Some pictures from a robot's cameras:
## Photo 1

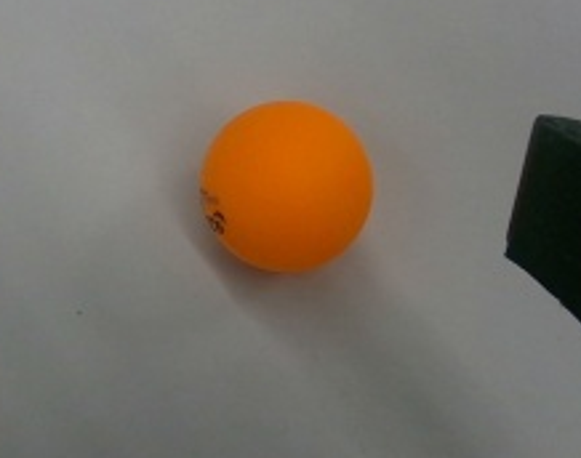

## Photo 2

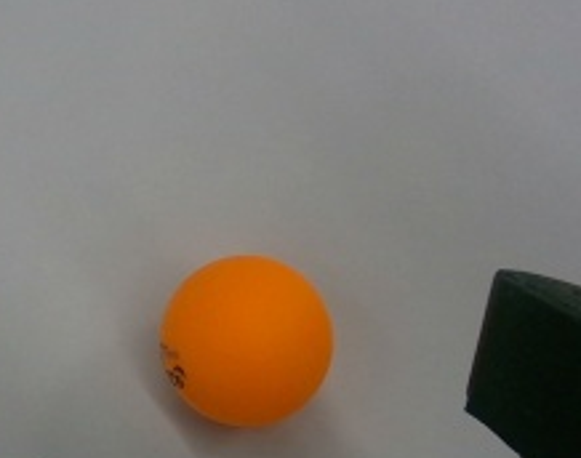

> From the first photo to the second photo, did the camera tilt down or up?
up
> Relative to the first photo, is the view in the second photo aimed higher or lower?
higher
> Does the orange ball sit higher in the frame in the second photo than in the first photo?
no
